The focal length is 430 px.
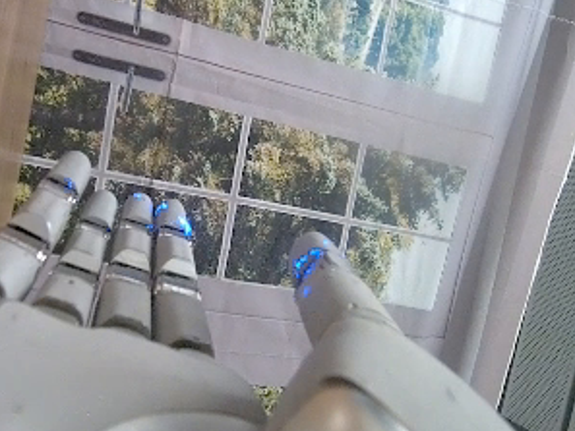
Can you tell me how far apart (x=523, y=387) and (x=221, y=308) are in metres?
1.228

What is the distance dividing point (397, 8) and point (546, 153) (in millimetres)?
347

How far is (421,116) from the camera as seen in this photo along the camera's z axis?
0.768m

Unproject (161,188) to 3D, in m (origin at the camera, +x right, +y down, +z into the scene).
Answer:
(-0.183, -0.036, 0.601)

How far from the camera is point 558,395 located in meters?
1.446

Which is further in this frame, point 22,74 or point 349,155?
point 349,155

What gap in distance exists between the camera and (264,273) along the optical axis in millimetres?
683

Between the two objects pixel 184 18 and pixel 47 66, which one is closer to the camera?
pixel 47 66

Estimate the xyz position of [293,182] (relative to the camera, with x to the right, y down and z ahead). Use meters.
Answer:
(0.002, -0.046, 0.690)

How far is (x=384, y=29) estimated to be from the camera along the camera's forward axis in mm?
724

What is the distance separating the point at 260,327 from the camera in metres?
0.690

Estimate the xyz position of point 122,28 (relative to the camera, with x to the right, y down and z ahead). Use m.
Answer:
(-0.224, -0.236, 0.558)

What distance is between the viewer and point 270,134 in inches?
26.18

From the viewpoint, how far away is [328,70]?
2.274 ft

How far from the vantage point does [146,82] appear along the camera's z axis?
57.8 cm

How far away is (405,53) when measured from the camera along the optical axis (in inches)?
29.27

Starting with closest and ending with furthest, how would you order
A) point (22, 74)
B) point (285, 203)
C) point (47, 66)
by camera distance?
point (22, 74), point (47, 66), point (285, 203)

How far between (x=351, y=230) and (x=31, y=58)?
0.522m

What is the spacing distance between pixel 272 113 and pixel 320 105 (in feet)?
0.260

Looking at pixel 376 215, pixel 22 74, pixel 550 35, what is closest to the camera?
pixel 22 74

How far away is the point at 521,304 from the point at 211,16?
27.19 inches

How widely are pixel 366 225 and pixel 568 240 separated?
3.300ft

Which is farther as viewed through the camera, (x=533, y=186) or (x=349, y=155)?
(x=533, y=186)
